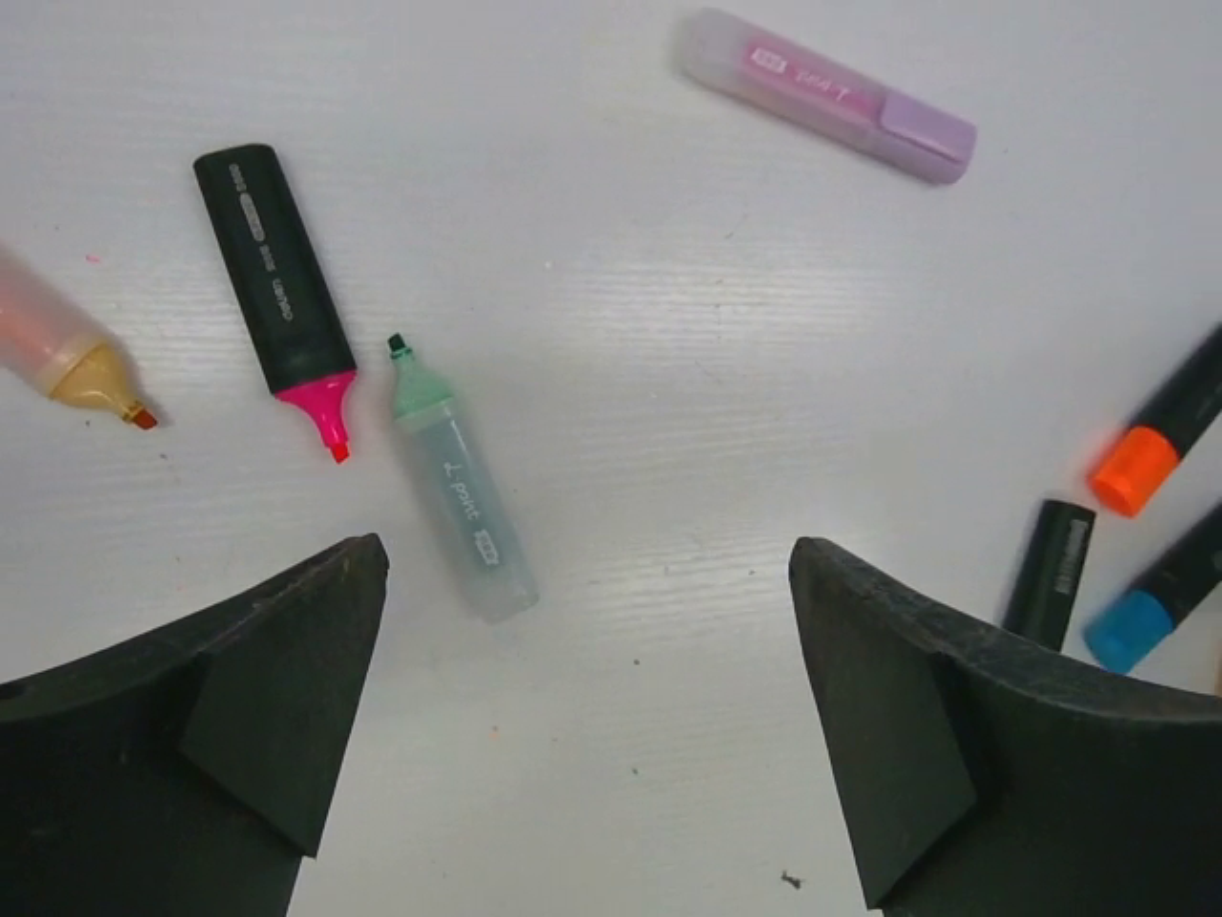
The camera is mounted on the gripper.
straight-line distance the mint pen located at (x=482, y=535) to the blue cap located at (x=1135, y=625)	0.290 metres
approx. length of the mint pen located at (x=482, y=535)	0.103 metres
the mint pen located at (x=482, y=535) physical width	0.020 metres
depth reading for the mint pen located at (x=482, y=535)	0.254 metres
the blue cap depth (from camera)	0.329 metres
